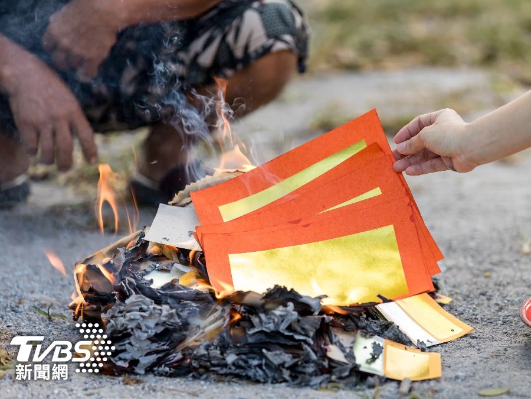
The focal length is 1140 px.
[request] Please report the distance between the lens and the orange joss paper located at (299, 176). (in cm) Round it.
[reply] About 182cm.
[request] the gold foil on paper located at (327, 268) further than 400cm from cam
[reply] No.
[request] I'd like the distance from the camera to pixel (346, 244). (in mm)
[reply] About 1779mm.
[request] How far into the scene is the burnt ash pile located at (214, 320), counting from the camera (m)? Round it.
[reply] About 1.63m.
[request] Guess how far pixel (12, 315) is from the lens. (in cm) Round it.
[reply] About 184cm.
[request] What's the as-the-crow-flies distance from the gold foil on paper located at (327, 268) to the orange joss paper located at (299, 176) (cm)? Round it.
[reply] About 16cm.
